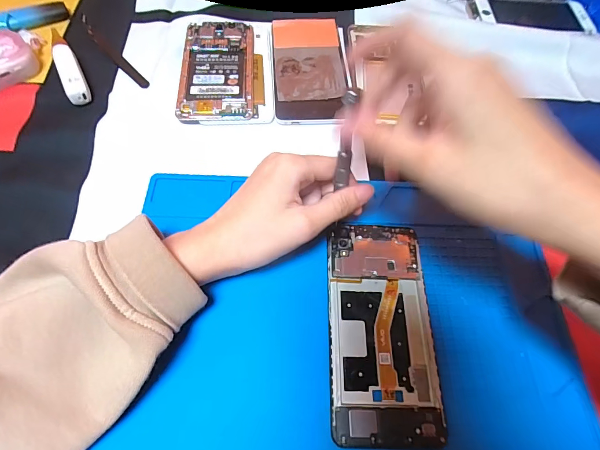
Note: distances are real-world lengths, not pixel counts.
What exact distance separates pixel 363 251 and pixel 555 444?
16.9cm

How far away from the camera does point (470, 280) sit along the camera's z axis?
27.2 cm

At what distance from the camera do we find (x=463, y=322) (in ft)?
0.84

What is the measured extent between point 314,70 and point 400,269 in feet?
0.73

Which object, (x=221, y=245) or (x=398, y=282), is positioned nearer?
(x=221, y=245)

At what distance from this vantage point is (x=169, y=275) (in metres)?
0.20

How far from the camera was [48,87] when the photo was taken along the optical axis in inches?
13.72

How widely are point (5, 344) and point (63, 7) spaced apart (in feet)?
1.30

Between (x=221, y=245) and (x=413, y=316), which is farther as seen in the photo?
(x=413, y=316)

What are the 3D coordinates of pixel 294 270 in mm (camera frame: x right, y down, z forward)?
(-4, 35, 266)

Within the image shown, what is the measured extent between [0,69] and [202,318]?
31.3cm

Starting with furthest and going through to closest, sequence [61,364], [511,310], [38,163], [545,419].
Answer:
[38,163], [511,310], [545,419], [61,364]

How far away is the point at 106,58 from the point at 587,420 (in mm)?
506

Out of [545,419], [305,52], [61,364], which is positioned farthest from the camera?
[305,52]

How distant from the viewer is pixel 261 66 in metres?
0.37

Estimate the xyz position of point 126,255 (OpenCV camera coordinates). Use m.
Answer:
(-0.101, 0.018, 0.206)

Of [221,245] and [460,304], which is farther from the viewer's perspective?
[460,304]

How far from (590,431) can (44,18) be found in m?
0.61

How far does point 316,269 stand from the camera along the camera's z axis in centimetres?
26.7

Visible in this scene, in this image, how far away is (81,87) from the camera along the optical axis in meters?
0.33

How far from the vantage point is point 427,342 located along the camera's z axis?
0.795 ft

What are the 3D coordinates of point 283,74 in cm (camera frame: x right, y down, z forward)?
(-1.7, -15.4, 36.2)

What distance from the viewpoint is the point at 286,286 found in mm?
260
